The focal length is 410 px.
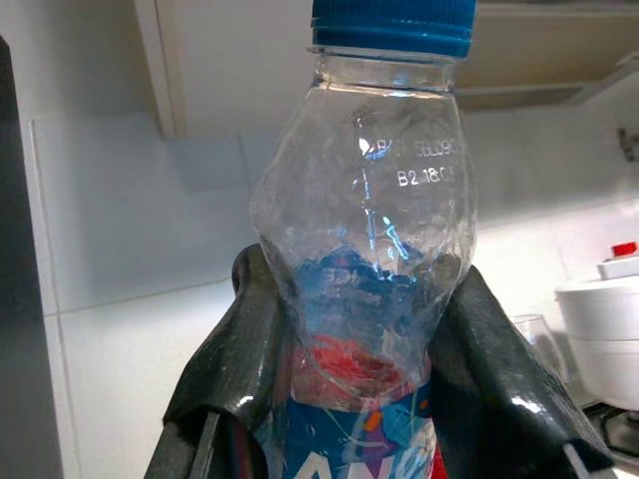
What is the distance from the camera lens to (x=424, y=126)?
0.232ft

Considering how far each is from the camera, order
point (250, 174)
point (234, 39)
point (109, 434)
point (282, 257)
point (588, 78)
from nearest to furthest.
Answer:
point (282, 257), point (234, 39), point (109, 434), point (250, 174), point (588, 78)

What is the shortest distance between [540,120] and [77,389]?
933mm

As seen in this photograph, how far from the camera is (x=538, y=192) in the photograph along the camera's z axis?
0.814 metres

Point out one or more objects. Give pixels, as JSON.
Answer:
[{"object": "clear plastic bottle", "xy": [371, 170]}]

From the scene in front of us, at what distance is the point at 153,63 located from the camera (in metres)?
0.408

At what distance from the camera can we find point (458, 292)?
7.5 centimetres

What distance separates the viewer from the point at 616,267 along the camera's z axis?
57.9 cm

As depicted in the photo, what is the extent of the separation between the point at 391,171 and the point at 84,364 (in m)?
0.560

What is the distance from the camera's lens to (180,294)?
0.558m

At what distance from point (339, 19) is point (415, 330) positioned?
0.053 meters

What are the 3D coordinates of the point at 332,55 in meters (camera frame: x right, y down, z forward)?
(0.002, -0.031, 0.068)

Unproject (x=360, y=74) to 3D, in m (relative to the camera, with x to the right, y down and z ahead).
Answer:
(0.007, -0.028, 0.068)

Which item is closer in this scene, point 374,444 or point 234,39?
point 374,444

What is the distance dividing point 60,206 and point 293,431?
569 mm

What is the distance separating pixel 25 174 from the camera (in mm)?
489

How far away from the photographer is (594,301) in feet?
1.767

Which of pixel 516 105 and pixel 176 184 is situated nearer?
pixel 176 184
